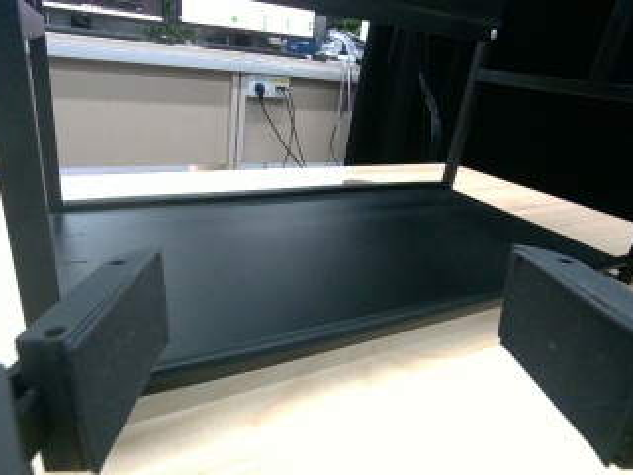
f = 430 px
Prompt: Out of the point at x=149, y=38 and the point at x=143, y=125, which one is the farther away?
(1) the point at x=149, y=38
(2) the point at x=143, y=125
Response: 1

Prompt: Which is closer to the camera if you compare the point at x=200, y=285 and the point at x=345, y=44?
(1) the point at x=200, y=285
(2) the point at x=345, y=44
Response: 1

Prompt: Distance of the point at x=303, y=99 from the lens?
(1) 0.3 m
(2) 1.0 m
(3) 1.6 m
(4) 0.6 m
Response: 3

Prompt: How distant is the point at x=200, y=117 from the point at x=303, y=99?
(1) 0.9 m
(2) 0.4 m
(3) 4.2 m
(4) 1.9 m
Response: 2

Prompt: Give an estimate of the distance between the point at x=200, y=285 and the point at x=143, y=125.
(1) 2.8 m
(2) 1.3 m
Response: 2

Prompt: Not the pixel distance, the real one: how far is the point at x=364, y=119 from the point at x=149, y=38?
(1) 0.9 m
(2) 0.3 m
(3) 0.5 m
Response: 1

Prompt: What's the distance to the point at x=364, y=119 from the camera position?
(1) 2.4 m
(2) 1.4 m
Response: 2

Prompt: For this image, determine the depth of the point at x=200, y=117.
(1) 2.6 m
(2) 1.4 m
(3) 4.9 m
(4) 0.8 m
Response: 2

